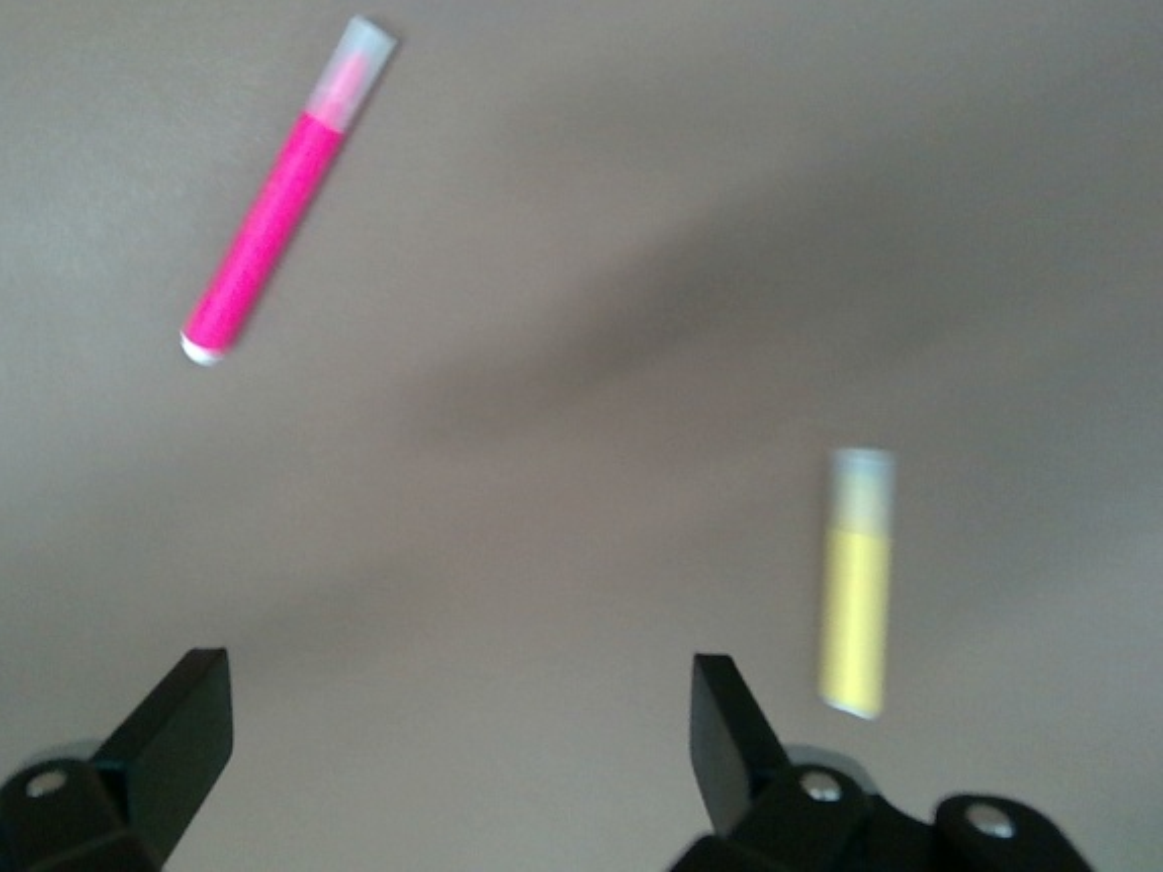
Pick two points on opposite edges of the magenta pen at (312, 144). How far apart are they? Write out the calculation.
Actual span ≈ 13.2 cm
Edges: (194, 361), (377, 27)
Apparent span = √((377 - 194)² + (361 - 27)²) = 381 px
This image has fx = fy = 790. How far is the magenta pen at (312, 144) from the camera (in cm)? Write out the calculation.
Distance = focal length · actual span / apparent span = 790 · 13.2 / 381 = 27.4 cm
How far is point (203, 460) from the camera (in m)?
0.298
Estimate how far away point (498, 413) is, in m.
0.301
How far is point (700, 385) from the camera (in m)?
0.303
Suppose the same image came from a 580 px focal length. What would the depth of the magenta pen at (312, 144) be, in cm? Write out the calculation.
Distance = focal length · actual span / apparent span = 580 · 13.2 / 381 = 20.1 cm
